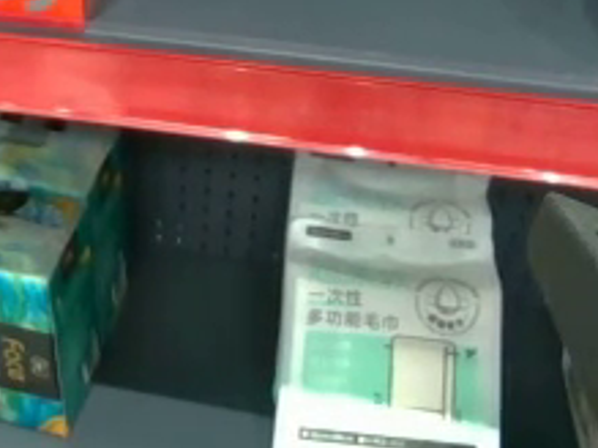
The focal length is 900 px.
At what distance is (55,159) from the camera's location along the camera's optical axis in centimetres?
66.7

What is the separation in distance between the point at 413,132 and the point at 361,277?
0.286 m

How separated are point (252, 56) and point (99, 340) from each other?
1.233ft

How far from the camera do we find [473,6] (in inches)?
19.77

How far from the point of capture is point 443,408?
2.304 ft

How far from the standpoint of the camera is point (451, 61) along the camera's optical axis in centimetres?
45.2

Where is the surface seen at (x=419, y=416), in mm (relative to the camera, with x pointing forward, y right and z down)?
(697, 88, 146)

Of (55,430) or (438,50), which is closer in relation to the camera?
(438,50)

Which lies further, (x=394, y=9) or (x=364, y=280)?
(x=364, y=280)

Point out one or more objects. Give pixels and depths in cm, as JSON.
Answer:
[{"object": "white-green pouch", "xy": [389, 345], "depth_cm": 70.8}, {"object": "teal box", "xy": [6, 274], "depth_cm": 58.1}]

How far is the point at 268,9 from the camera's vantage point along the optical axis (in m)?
0.475

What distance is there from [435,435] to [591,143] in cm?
31.6

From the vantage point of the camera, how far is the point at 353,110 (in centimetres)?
44.6

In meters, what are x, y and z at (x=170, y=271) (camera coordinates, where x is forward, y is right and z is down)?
(0.842, -0.123, 0.046)

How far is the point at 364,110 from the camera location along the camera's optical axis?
0.446m

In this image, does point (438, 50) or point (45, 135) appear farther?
point (45, 135)

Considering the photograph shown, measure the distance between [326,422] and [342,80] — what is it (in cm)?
32.6

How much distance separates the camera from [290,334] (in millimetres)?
702
